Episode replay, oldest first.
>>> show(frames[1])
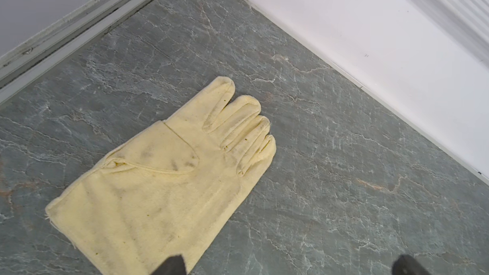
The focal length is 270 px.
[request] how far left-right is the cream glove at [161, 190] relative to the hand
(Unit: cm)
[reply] left 12.9
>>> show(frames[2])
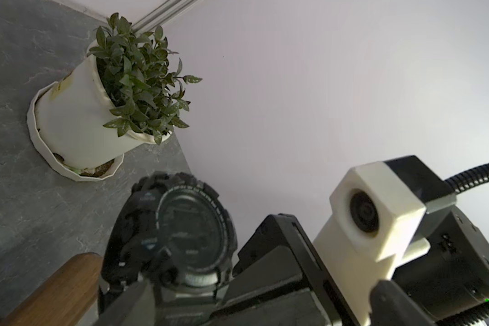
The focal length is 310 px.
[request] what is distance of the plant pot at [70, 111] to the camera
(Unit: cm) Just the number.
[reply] 41.7
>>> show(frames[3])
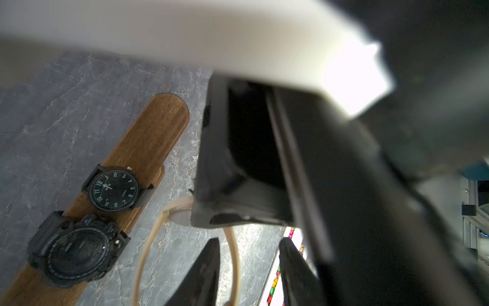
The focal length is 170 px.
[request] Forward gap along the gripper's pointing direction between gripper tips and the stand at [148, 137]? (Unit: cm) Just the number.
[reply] 11.8
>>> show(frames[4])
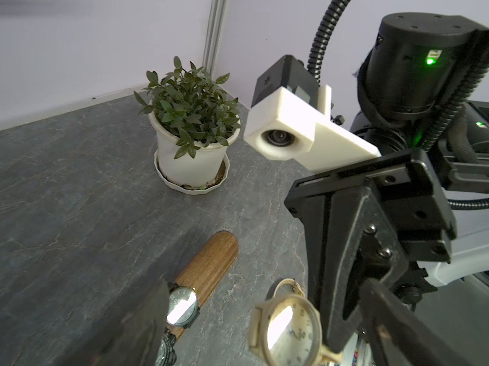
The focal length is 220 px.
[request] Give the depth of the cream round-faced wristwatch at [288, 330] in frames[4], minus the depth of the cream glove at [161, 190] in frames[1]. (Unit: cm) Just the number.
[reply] -19.6
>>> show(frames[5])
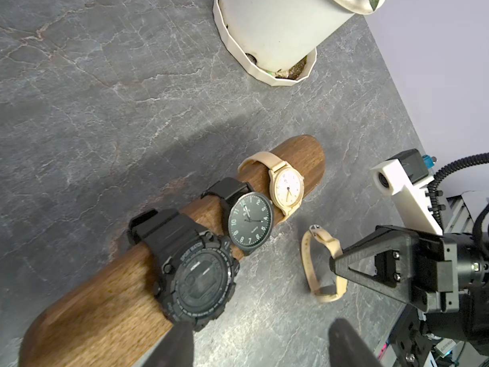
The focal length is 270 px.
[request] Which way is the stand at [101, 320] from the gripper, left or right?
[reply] left
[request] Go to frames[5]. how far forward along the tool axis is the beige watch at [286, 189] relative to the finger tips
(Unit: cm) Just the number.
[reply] 13.0
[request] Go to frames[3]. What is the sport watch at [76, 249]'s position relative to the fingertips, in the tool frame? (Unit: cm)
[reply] left 14.4, down 4.7 and forward 3.3
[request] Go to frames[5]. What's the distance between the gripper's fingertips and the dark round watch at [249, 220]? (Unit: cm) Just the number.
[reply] 10.2
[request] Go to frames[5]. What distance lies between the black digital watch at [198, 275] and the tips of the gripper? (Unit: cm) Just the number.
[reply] 7.2
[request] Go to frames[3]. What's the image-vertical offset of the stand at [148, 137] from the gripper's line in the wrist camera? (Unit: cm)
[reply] up 1.2
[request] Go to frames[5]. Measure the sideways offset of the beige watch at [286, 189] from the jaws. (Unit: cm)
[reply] right 2.4
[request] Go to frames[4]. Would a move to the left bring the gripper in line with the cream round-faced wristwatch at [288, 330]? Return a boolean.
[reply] false
